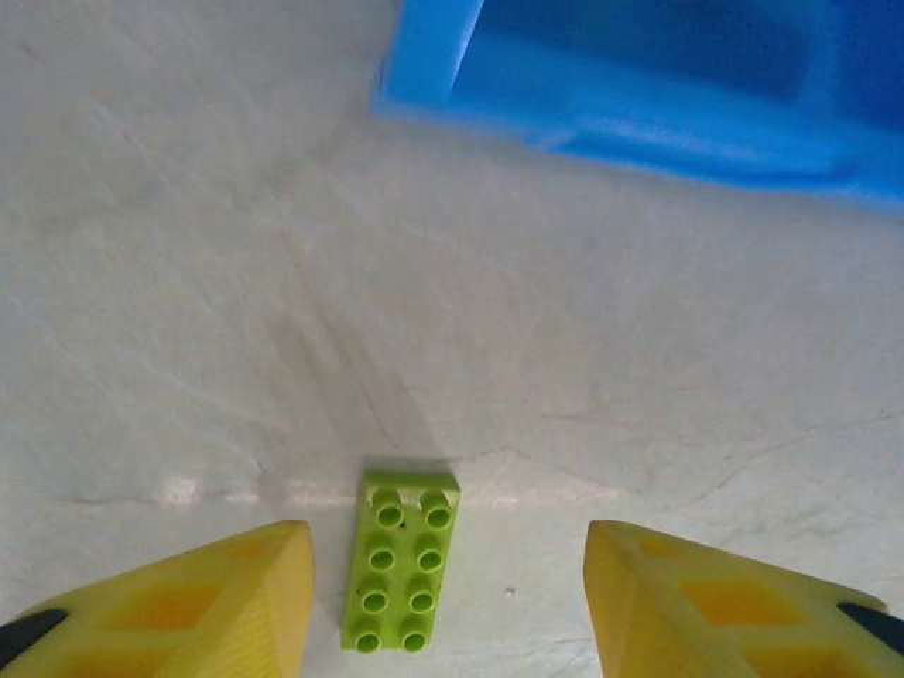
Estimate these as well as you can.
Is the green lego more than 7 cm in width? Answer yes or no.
No

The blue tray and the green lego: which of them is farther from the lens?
I'd go with the green lego.

